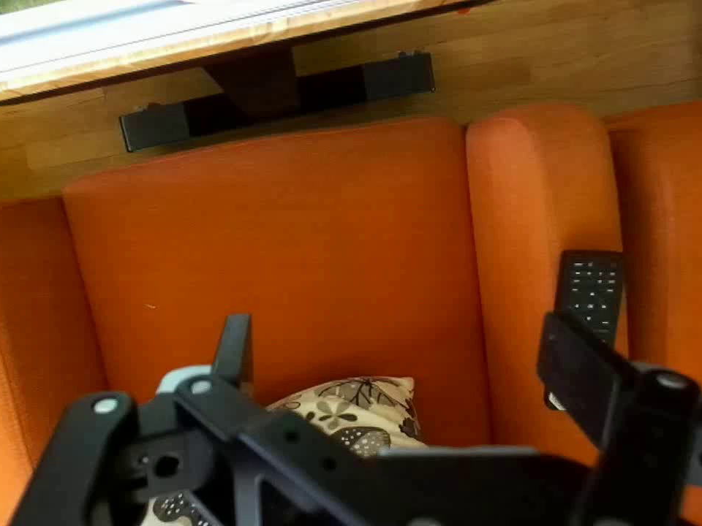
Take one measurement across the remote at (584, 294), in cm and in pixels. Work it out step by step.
Physical size ≈ 5.9 cm
Opposite edges: (557, 291), (621, 300)
Size in pixels = √((621 − 557)² + (300 − 291)²) = 65 px
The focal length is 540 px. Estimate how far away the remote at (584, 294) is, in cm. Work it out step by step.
Distance = focal length × physical size ÷ size in pixels = 540 × 5.9 ÷ 65 = 49.0 cm
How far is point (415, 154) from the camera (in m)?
0.703
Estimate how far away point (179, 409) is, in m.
0.109
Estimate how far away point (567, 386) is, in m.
0.143
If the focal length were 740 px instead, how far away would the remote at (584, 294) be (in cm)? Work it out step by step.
Distance = focal length × physical size ÷ size in pixels = 740 × 5.9 ÷ 65 = 67.2 cm
